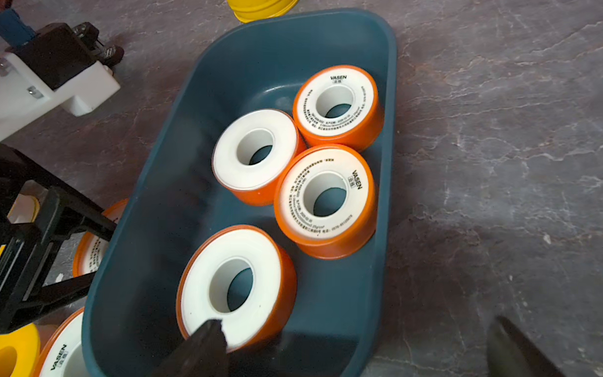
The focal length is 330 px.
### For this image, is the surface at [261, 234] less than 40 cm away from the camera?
Yep.

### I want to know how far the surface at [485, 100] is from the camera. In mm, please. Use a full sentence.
The surface at [485, 100] sits 238 mm from the camera.

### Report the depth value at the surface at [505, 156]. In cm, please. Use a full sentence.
Along the camera's viewing axis, the surface at [505, 156] is 21.5 cm out.

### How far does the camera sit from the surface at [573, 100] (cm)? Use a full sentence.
Measured from the camera, the surface at [573, 100] is 21.2 cm away.

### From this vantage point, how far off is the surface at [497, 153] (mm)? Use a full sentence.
The range from the camera to the surface at [497, 153] is 219 mm.

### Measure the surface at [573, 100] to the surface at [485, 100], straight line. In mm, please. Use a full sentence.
The real-world distance between the surface at [573, 100] and the surface at [485, 100] is approximately 60 mm.

